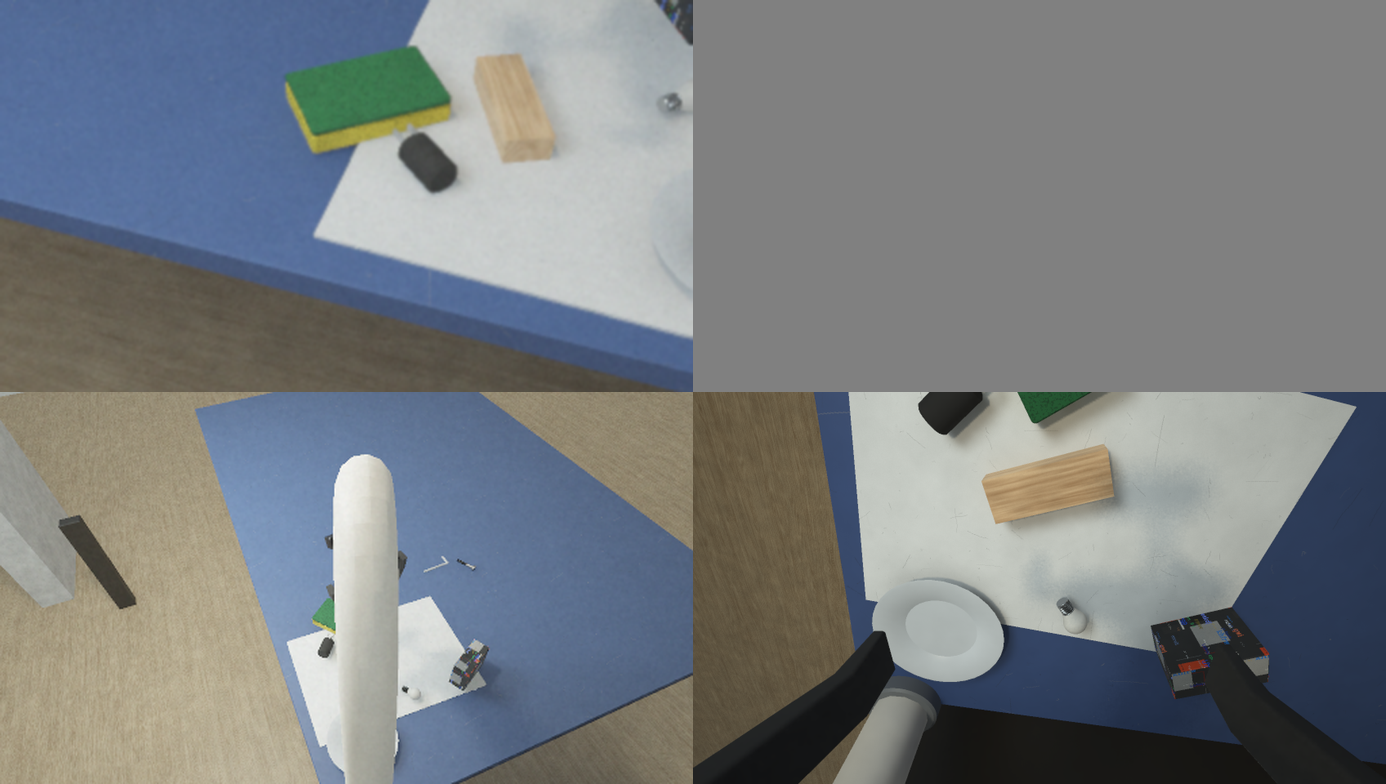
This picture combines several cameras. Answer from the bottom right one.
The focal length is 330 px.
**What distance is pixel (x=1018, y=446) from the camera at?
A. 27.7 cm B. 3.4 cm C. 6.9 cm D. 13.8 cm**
A

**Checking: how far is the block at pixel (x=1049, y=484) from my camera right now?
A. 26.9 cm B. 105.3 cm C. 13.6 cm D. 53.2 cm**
A

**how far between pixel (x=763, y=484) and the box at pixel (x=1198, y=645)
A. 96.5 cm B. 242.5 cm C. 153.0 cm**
C

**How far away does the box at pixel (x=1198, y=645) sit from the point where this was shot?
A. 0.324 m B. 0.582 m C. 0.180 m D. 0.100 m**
A

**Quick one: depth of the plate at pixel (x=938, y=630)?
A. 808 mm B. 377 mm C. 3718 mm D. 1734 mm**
B

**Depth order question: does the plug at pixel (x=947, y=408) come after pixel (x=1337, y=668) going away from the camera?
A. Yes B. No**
B

